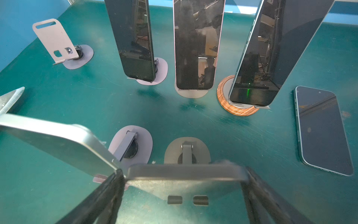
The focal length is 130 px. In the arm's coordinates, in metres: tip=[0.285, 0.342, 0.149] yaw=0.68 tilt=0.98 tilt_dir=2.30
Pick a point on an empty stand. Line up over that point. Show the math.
Empty stand: at (187, 154)
Where the gripper would land: (178, 174)
Gap right in the image ≈ 0.005 m
Gap up in the image ≈ 0.030 m
Image right, in the arm's axes = (cos(yaw), sin(yaw)) = (cos(0.68), sin(0.68)) = (0.778, 0.629)
Image up, in the arm's axes = (-sin(yaw), cos(yaw)) = (-0.629, 0.778)
Move = gap right × image right + gap up × image up = 0.005 × (0.778, 0.629) + 0.030 × (-0.629, 0.778) = (-0.015, 0.026) m
Goal = tip + move = (0.285, 0.342) + (-0.015, 0.026) = (0.270, 0.368) m
Length of the move = √((-0.015)² + 0.026²) = 0.030 m
Lined up to begin with (within 0.02 m)? 0.030 ≥ 0.02, so no
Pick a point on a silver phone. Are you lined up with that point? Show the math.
Silver phone: at (58, 143)
Where the gripper would land: (178, 174)
Gap right in the image ≈ -0.084 m
Gap up in the image ≈ 0.017 m
Image right, in the arm's axes = (cos(yaw), sin(yaw)) = (cos(0.68), sin(0.68)) = (0.778, 0.629)
Image up, in the arm's axes = (-sin(yaw), cos(yaw)) = (-0.629, 0.778)
Move = gap right × image right + gap up × image up = -0.084 × (0.778, 0.629) + 0.017 × (-0.629, 0.778) = (-0.076, -0.040) m
Goal = tip + move = (0.285, 0.342) + (-0.076, -0.040) = (0.209, 0.302) m
Length of the move = √((-0.076)² + (-0.040)²) = 0.086 m
Lined up (within 0.02 m)? 0.086 ≥ 0.02, so no
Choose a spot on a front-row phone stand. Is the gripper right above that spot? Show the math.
Front-row phone stand: at (131, 143)
Where the gripper would land: (178, 174)
Gap right in the image ≈ -0.097 m
Gap up in the image ≈ 0.050 m
Image right, in the arm's axes = (cos(yaw), sin(yaw)) = (cos(0.68), sin(0.68)) = (0.778, 0.629)
Image up, in the arm's axes = (-sin(yaw), cos(yaw)) = (-0.629, 0.778)
Move = gap right × image right + gap up × image up = -0.097 × (0.778, 0.629) + 0.050 × (-0.629, 0.778) = (-0.107, -0.022) m
Goal = tip + move = (0.285, 0.342) + (-0.107, -0.022) = (0.178, 0.320) m
Length of the move = √((-0.107)² + (-0.022)²) = 0.109 m
Lined up (within 0.02 m)? 0.109 ≥ 0.02, so no
